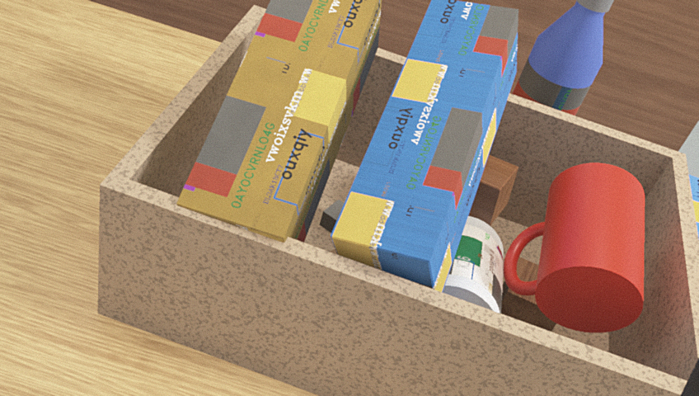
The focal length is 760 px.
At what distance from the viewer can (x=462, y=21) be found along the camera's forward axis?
51.9 centimetres

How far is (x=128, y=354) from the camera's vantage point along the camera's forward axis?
19.83 inches

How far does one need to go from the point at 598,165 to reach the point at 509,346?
0.169 metres

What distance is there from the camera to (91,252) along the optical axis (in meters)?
0.560

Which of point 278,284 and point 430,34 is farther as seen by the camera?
point 430,34

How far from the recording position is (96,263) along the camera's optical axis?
21.78 inches

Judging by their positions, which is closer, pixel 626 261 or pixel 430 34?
pixel 626 261

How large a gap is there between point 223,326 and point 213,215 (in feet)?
0.295

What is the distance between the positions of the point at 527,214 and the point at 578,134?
0.096 m

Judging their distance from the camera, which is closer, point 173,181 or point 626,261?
point 626,261

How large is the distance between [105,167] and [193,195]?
214mm

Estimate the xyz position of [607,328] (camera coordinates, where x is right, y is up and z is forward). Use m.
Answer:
(0.173, -0.088, 0.508)

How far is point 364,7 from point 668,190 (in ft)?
0.937

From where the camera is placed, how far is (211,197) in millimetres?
447

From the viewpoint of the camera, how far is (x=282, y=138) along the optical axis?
464 millimetres

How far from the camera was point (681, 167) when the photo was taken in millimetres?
606

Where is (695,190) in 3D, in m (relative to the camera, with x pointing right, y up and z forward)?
(0.316, 0.007, 0.692)

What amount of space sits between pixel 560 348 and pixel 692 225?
0.188 m

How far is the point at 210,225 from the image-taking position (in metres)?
0.441

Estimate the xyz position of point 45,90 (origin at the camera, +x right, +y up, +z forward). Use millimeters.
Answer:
(-275, 97, 685)

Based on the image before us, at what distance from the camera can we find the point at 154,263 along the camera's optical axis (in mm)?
474
